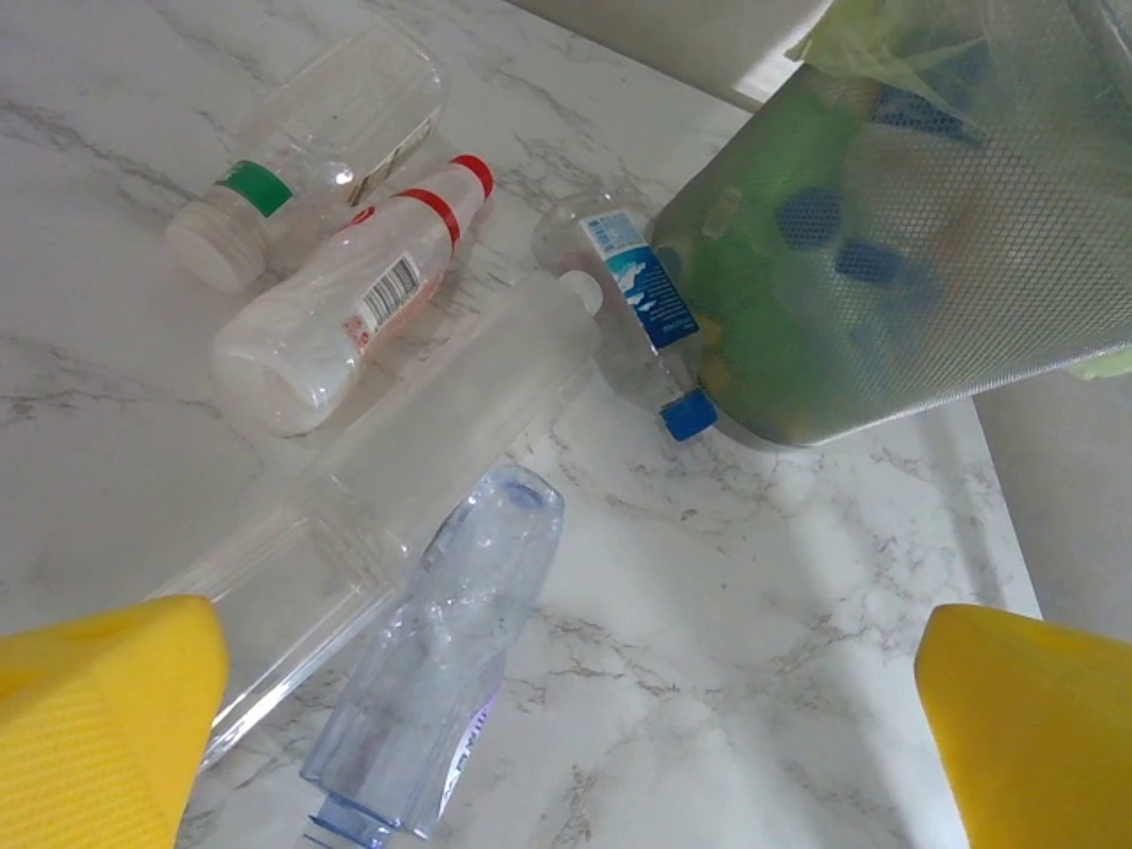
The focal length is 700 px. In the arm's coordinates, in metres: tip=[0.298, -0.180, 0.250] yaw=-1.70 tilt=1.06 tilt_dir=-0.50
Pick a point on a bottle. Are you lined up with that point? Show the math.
Bottle: at (289, 358)
Spot straight below the gripper: (273, 694)
Error right in the image ≈ -0.019 m (measured in the arm's xy plane; from this camera angle, the point appears right of the landing spot)
Error up in the image ≈ 0.124 m
Image right, in the arm's axes = (cos(yaw), sin(yaw)) = (cos(-1.70), sin(-1.70)) = (-0.129, -0.992)
Image up, in the arm's axes = (-sin(yaw), cos(yaw)) = (0.992, -0.129)
Move = error right * image right + error up * image up = -0.019 * (-0.129, -0.992) + 0.124 * (0.992, -0.129) = (0.125, 0.003) m
Goal = tip + move = (0.298, -0.180) + (0.125, 0.003) = (0.423, -0.177) m
Distance to move = sqrt(0.125^2 + 0.003^2) = 0.125 m
Lined up (within 0.02 m)? 0.125 >= 0.02, so no
